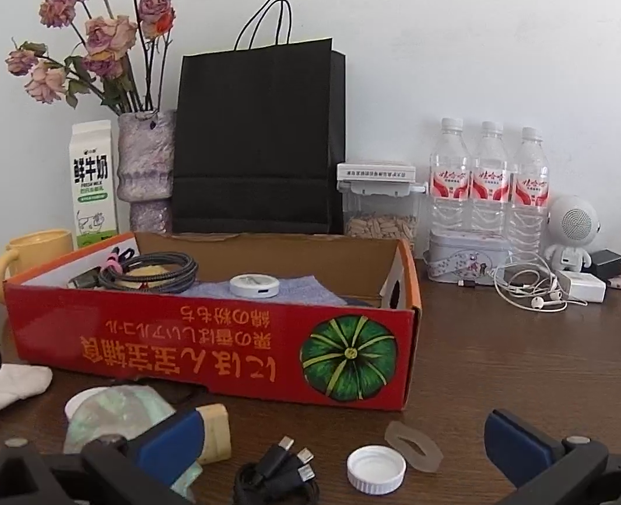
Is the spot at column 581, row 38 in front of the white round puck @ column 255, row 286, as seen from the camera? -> No
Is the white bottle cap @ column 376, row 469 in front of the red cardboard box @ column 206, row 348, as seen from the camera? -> Yes
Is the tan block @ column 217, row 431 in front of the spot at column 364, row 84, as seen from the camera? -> Yes
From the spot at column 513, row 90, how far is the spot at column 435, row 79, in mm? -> 127 millimetres
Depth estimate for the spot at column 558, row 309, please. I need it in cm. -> 46.0 centimetres
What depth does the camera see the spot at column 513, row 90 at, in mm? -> 605 millimetres
